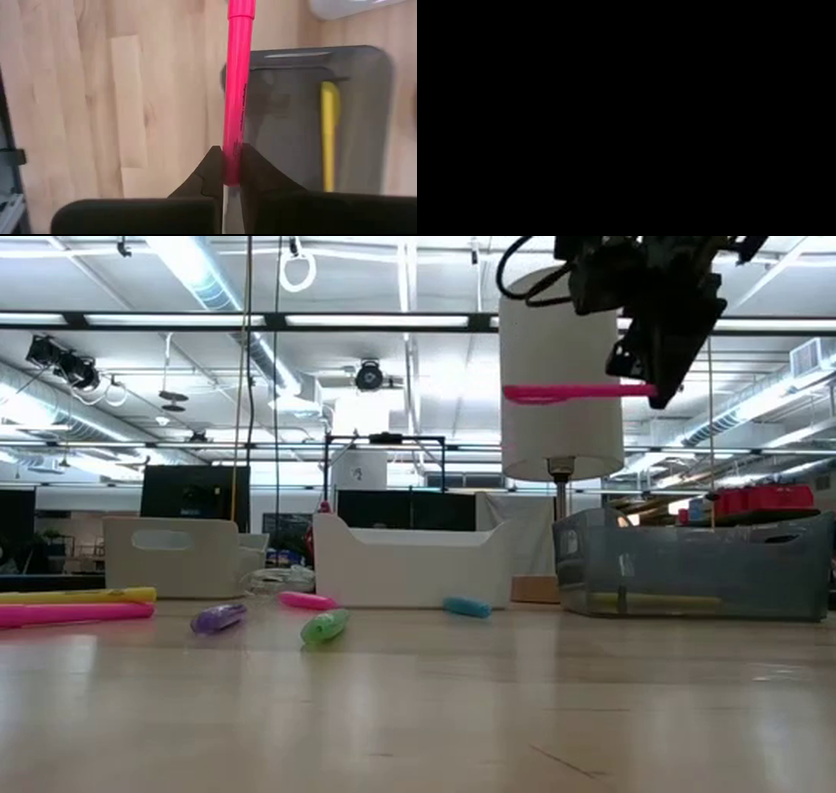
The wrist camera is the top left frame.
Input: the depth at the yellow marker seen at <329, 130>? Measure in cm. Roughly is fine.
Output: 25 cm
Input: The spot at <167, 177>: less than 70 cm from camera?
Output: yes
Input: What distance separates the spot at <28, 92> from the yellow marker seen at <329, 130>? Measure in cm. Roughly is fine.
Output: 44 cm
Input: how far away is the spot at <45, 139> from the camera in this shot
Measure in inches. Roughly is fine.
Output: 13 in
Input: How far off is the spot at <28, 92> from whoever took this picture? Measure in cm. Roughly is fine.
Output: 33 cm
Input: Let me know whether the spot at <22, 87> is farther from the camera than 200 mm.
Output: yes
